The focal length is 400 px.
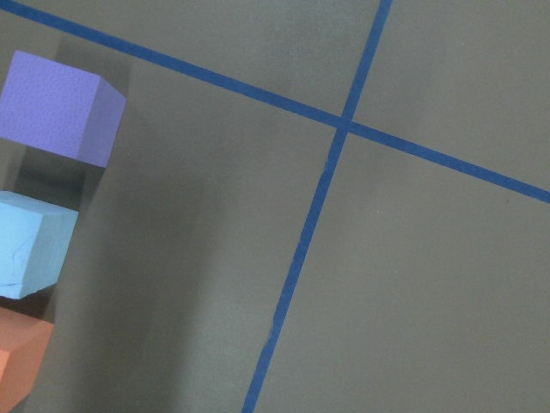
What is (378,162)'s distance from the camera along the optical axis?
34.9cm

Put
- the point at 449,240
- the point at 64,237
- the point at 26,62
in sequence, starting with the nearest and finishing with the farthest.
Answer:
the point at 26,62 → the point at 64,237 → the point at 449,240

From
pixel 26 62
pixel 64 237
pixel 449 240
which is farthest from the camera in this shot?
pixel 449 240

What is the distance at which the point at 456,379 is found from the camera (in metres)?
0.356

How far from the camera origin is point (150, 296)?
1.102 feet

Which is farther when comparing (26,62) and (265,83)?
(265,83)

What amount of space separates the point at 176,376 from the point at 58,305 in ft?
0.380

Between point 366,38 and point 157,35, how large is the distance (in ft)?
0.590

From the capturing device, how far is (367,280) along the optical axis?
1.147 ft

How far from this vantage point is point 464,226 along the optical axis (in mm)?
355

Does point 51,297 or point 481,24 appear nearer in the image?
point 51,297

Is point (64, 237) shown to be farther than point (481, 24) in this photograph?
No

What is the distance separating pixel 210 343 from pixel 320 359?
0.096m

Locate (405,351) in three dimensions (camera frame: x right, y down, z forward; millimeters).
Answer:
(116, 130, 353)

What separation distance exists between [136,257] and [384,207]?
8.60 inches

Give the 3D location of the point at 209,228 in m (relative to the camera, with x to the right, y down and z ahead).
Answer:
(-0.056, 0.020, 0.339)

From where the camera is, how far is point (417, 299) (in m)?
0.353

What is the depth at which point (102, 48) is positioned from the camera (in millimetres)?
332

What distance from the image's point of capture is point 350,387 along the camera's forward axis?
349mm

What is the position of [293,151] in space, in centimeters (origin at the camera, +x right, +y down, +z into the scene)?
(1.6, -4.6, 34.4)

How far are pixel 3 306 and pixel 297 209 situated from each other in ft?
0.848

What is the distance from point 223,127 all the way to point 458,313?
0.265 metres

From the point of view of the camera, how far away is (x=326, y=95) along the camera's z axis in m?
0.345
